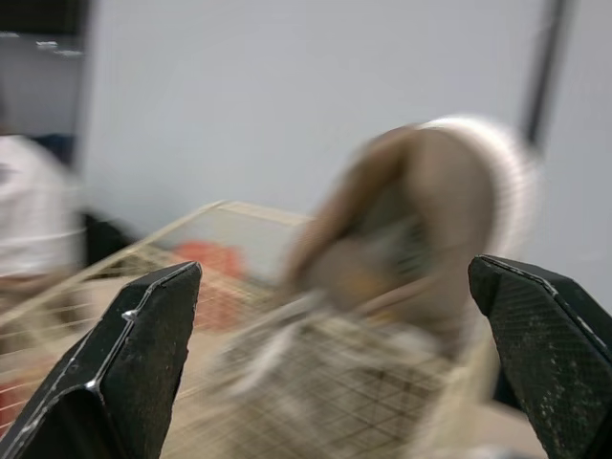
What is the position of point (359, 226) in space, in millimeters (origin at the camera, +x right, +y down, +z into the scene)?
(28, -4, 197)

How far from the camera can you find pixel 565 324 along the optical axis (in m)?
0.066

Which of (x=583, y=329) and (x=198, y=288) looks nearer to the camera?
(x=583, y=329)

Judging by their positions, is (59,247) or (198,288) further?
(59,247)

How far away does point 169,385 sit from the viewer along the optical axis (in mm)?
78

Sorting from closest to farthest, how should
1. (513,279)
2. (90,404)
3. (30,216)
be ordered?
1. (90,404)
2. (513,279)
3. (30,216)

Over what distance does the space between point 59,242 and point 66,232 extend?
1.08 inches

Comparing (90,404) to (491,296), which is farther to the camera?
(491,296)

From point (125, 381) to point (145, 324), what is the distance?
10 millimetres

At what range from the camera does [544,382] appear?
0.071 meters

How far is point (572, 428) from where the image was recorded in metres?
0.064

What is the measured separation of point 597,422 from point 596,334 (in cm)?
1.4

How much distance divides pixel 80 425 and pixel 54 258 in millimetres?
952

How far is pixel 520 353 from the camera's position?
80 millimetres

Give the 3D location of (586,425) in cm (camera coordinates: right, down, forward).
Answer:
(4.7, 3.2, 6.1)

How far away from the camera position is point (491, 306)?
3.65 inches

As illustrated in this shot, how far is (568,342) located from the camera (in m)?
0.065

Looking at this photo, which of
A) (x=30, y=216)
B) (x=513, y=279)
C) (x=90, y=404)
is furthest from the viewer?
(x=30, y=216)

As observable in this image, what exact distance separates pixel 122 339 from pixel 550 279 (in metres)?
0.082

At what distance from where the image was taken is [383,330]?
176 millimetres

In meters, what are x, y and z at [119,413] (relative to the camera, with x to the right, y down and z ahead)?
(-0.030, 0.029, 0.060)

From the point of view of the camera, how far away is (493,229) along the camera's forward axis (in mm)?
163

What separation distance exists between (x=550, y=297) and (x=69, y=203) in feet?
3.433
